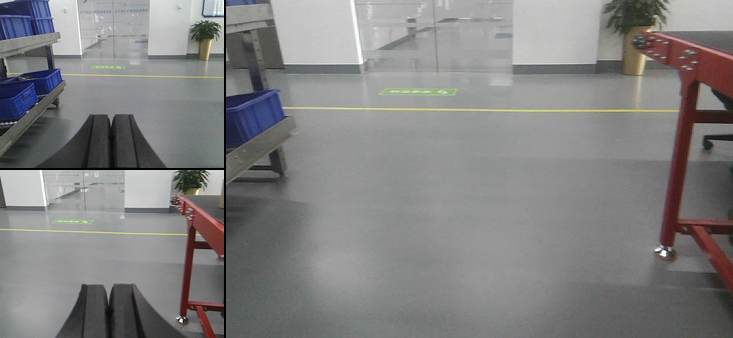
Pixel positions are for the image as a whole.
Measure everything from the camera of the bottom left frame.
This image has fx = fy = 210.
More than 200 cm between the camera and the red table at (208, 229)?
no

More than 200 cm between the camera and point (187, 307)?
no

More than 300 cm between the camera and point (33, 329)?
no

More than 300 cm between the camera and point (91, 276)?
no

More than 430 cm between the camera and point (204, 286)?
no

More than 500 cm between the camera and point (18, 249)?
no

